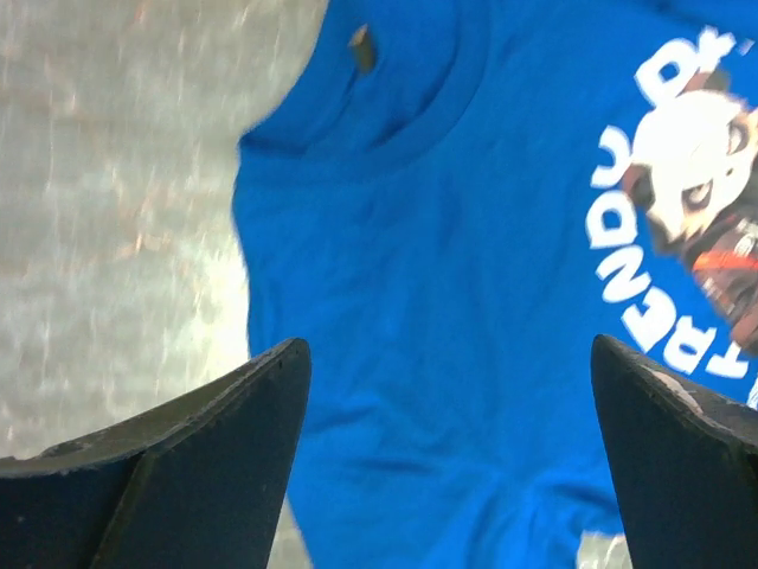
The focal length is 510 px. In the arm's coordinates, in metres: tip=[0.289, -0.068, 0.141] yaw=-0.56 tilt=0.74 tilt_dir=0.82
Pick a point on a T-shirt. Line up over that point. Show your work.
T-shirt: pixel (591, 168)
Going straight down, the gripper lands at: (409, 282)
Gap right in the picture ≈ 0.101 m
Gap up in the picture ≈ 0.060 m
Picture right, in the arm's axes = (cos(yaw), sin(yaw)) = (cos(-0.56), sin(-0.56)) = (0.847, -0.531)
Picture up, in the arm's axes = (-sin(yaw), cos(yaw)) = (0.531, 0.847)
Move = gap right × picture right + gap up × picture up = 0.101 × (0.847, -0.531) + 0.060 × (0.531, 0.847) = (0.117, -0.003) m
New position = tip + move = (0.289, -0.068) + (0.117, -0.003) = (0.406, -0.071) m
Distance to move = √(0.117² + (-0.003)²) = 0.117 m
Lined up before the move (within 0.02 m)? 0.117 ≥ 0.02, so no
